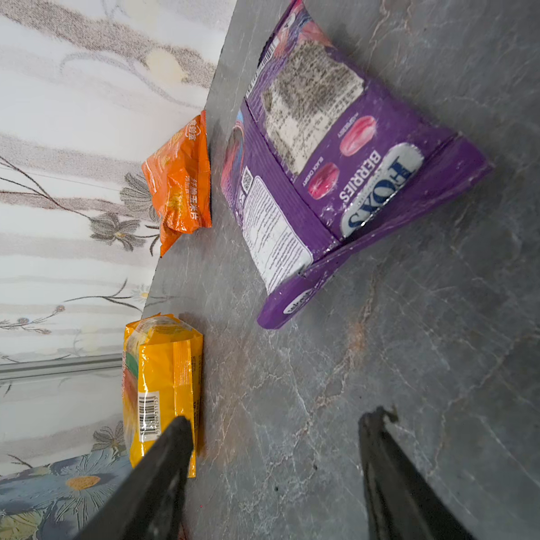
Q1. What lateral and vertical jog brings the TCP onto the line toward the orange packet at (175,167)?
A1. Move the gripper 11.0 cm left and 2.2 cm up.

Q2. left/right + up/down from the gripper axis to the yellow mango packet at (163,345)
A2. To line the gripper up with the yellow mango packet at (163,345) in its own frame, it should move 11.0 cm left and 12.4 cm down.

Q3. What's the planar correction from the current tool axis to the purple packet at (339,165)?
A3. Aligning the claw with the purple packet at (339,165) in the end effector's frame takes 3.1 cm right and 6.3 cm up.

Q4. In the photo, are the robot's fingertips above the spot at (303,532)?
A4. Yes.

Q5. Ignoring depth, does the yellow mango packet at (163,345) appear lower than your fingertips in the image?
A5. No.

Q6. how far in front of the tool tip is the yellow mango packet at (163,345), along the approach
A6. About 18.1 cm along the axis.

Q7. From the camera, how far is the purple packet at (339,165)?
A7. It's about 13.6 cm away.

